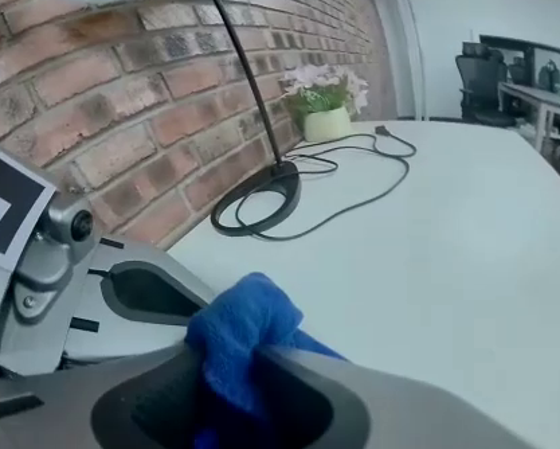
Please report the distance between the lens and point (65, 149).
Options: 0.29 m | 0.15 m | 0.55 m
0.15 m
Roughly how far is point (82, 215) from the blue cloth seen at (241, 332) in the actual scene?
Options: 0.14 m | 0.10 m | 0.07 m
0.10 m
What distance separates the blue cloth seen at (241, 332) from the camera?
Options: 0.09 m | 0.33 m | 0.63 m | 0.18 m
0.09 m
How much more depth does point (134, 211) have than point (159, 252)?
Options: 0.06 m | 0.11 m | 0.38 m | 0.21 m
0.11 m
quick q: point (339, 89) farther from cam than point (82, 215)?
Options: Yes | No
Yes
